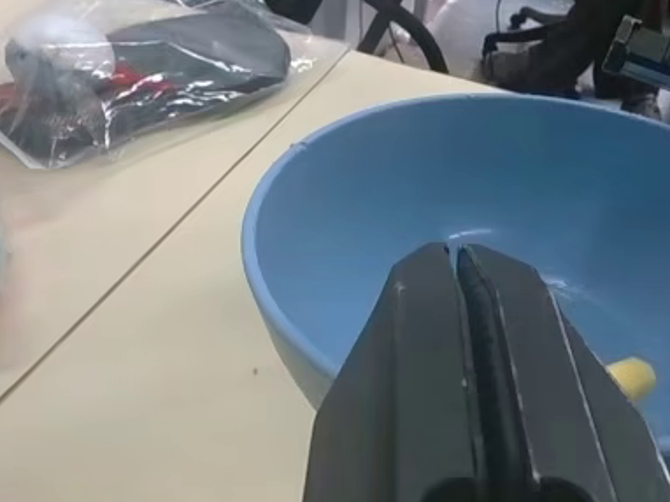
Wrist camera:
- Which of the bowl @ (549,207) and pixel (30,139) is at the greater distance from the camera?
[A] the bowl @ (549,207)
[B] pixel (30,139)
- B
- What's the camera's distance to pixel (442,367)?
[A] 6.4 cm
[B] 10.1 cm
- A
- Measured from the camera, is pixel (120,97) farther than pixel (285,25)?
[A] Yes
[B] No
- B
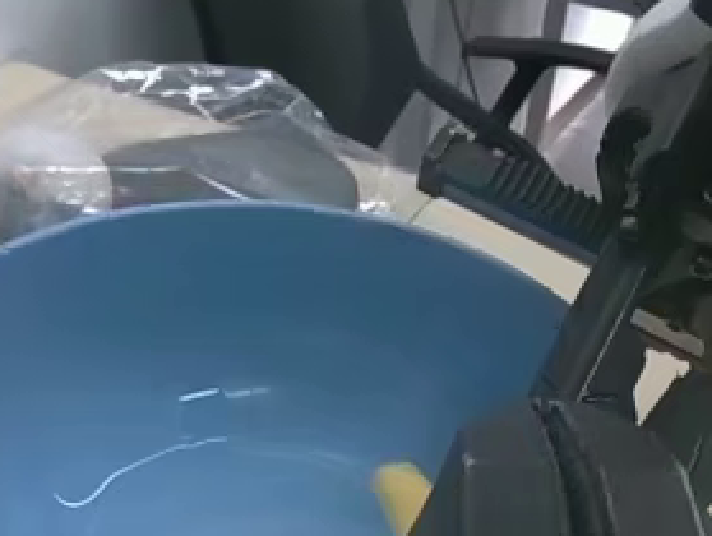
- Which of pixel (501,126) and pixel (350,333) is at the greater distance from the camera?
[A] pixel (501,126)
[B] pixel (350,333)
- A
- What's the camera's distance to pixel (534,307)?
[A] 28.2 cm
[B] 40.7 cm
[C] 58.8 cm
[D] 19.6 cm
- D
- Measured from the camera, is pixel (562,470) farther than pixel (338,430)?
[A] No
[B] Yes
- A
